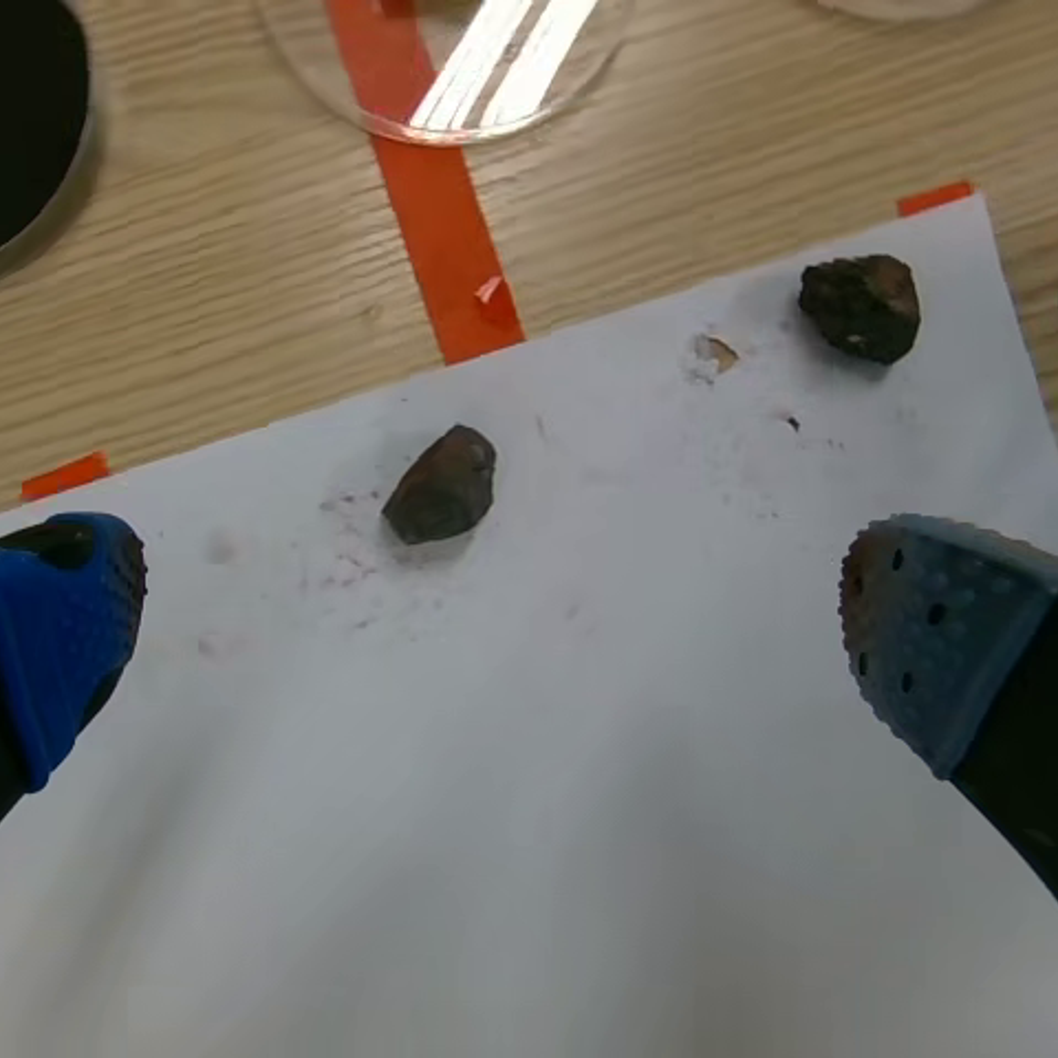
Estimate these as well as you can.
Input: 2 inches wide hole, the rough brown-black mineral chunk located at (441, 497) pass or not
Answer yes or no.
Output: yes
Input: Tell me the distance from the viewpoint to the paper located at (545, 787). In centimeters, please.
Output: approximately 20.3 centimeters
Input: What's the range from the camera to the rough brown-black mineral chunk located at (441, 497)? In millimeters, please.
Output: approximately 185 millimeters
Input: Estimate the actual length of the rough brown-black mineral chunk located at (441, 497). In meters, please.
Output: approximately 0.029 meters
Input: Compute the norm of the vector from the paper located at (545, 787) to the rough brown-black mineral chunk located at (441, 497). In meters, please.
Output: approximately 0.074 meters
